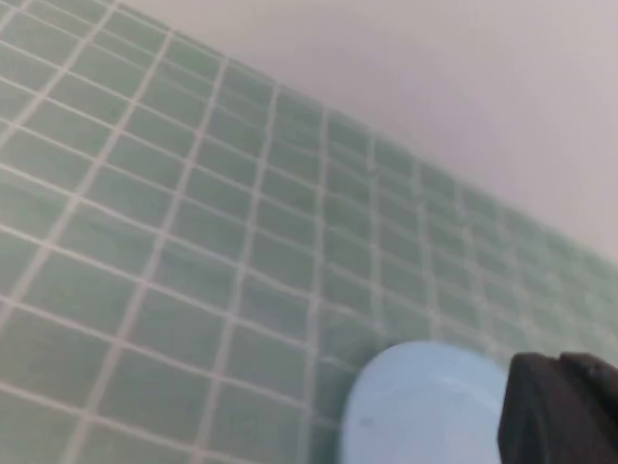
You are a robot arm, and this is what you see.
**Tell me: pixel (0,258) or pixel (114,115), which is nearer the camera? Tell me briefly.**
Pixel (0,258) is closer.

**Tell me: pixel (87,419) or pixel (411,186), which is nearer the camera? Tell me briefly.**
Pixel (87,419) is closer.

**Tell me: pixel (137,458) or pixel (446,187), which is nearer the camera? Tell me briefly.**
Pixel (137,458) is closer.

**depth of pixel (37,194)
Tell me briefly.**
Somewhere near 13.4 in.

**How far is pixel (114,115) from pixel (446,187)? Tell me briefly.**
Just about 11.5 in.

